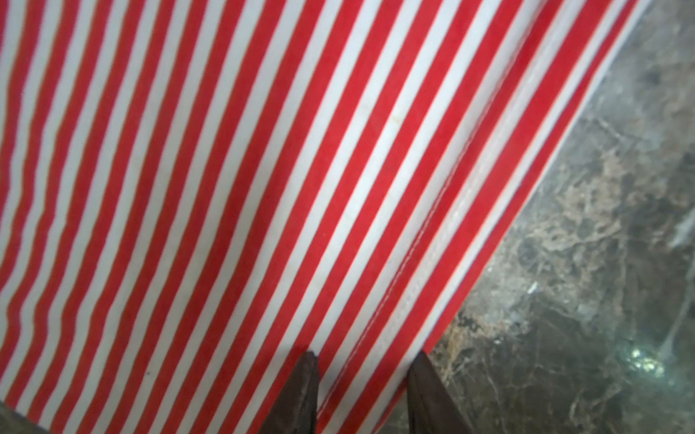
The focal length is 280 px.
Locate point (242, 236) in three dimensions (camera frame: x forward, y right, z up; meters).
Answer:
(0.093, -0.033, -0.006)

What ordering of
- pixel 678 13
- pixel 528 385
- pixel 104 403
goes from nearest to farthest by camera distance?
pixel 678 13
pixel 528 385
pixel 104 403

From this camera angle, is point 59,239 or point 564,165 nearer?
point 564,165

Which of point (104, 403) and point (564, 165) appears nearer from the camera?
point (564, 165)

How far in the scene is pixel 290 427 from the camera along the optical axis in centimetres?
6.6

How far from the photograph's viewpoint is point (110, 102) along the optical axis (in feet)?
0.292

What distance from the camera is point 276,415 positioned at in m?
0.070

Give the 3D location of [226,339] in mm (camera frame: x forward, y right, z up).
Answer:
(102, -42, -40)

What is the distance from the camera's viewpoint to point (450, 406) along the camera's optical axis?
70 millimetres

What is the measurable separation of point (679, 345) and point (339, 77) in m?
0.131

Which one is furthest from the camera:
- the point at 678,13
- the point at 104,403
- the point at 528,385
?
the point at 104,403

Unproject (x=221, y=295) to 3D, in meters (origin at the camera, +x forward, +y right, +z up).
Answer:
(0.099, -0.042, -0.025)

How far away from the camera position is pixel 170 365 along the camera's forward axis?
0.107 metres

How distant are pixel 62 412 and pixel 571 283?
189 mm

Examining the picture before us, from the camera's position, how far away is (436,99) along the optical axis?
76 mm

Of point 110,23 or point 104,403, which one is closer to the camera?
point 110,23

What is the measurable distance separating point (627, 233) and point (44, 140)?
0.182 m

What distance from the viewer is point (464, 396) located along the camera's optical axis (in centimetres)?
9.8

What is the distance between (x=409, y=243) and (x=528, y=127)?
1.76 inches

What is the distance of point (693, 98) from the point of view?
0.227ft

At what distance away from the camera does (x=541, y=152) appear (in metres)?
0.075

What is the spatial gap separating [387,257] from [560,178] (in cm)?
5.5
